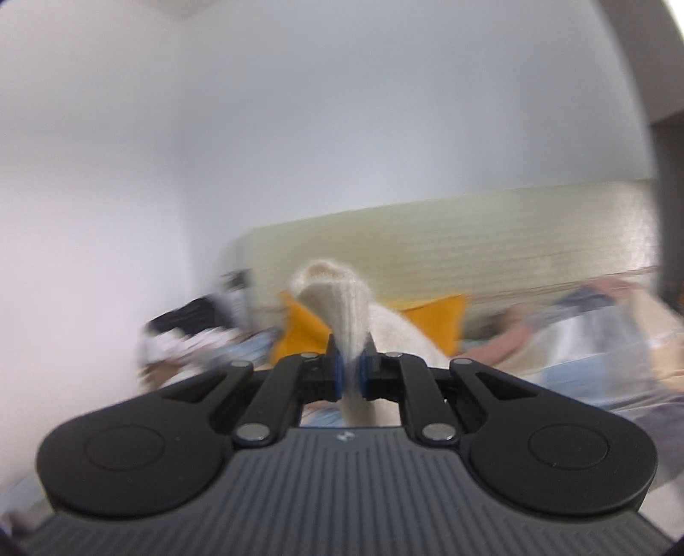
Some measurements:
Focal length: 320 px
[request] From where the camera stands, is the point at (226, 122) or the point at (383, 181) closer?
[reply] the point at (383, 181)
[request] Answer this for the image: the point at (231, 133) closer to the camera than the point at (592, 273)?
[reply] nope
[request] What's the distance from my viewpoint to the point at (511, 274), in cm? A rough figure will do. Don't use digits.
[reply] one hundred one centimetres
[request] Check if the point at (385, 242) is closer to camera than the point at (179, 395).
[reply] nope
